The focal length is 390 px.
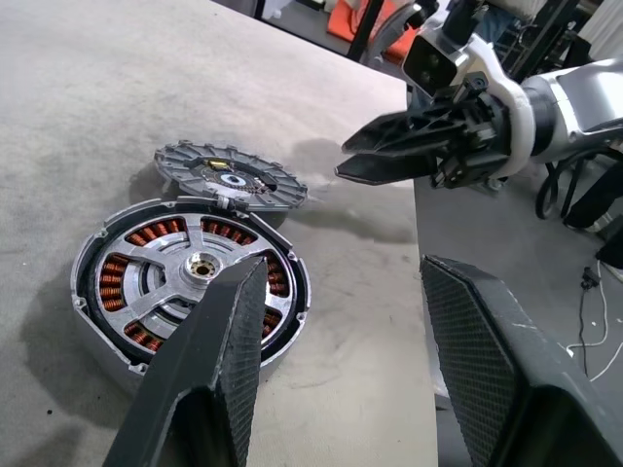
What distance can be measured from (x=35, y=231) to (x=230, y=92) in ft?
0.673

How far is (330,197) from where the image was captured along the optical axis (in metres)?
0.265

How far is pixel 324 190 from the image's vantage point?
268 mm

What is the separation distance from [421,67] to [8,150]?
0.261 m

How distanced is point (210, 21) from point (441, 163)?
1.096 feet

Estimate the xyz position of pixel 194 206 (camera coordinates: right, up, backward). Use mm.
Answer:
(-54, 13, -177)

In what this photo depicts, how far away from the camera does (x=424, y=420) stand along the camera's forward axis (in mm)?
168

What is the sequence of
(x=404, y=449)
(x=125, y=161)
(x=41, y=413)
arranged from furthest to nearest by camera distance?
(x=125, y=161), (x=404, y=449), (x=41, y=413)

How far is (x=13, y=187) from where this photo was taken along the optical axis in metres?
0.180

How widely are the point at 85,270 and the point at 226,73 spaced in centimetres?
26.6

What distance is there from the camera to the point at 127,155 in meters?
0.225

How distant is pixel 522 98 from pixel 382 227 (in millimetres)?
116

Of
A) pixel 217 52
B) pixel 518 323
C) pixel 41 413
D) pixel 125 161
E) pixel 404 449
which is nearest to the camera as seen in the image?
pixel 518 323

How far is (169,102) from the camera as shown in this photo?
0.282 meters

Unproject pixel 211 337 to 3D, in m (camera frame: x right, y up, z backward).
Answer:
(-0.018, -0.018, -0.068)

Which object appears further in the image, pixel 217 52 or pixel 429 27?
pixel 217 52

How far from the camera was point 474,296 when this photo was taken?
0.247 feet

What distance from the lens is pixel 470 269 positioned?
0.087 metres

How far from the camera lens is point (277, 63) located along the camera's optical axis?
40.9cm

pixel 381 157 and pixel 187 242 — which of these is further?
pixel 381 157

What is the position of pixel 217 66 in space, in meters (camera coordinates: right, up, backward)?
(-0.087, 0.158, -0.354)

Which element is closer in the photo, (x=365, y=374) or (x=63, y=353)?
(x=63, y=353)

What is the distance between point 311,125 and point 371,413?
24.4 centimetres
